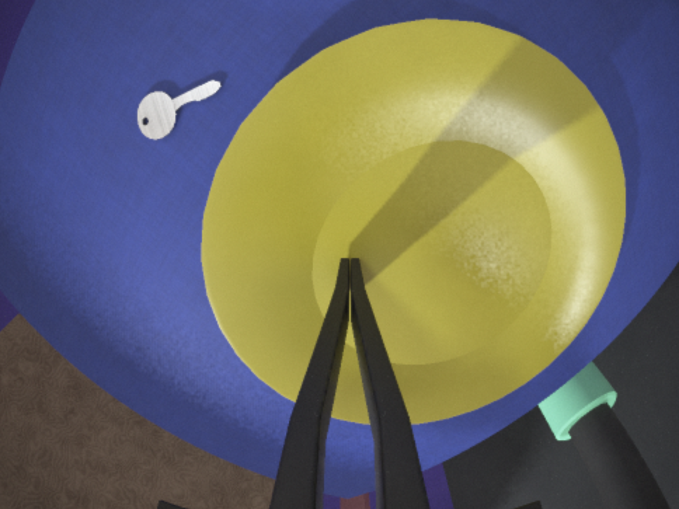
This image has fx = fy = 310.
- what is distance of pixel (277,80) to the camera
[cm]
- The depth is 11.3 cm.
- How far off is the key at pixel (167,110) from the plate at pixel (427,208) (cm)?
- roughly 13.0 cm
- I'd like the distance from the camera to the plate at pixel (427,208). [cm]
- I'd say 13.6 cm.
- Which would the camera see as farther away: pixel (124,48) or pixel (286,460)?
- The farther one is pixel (124,48).
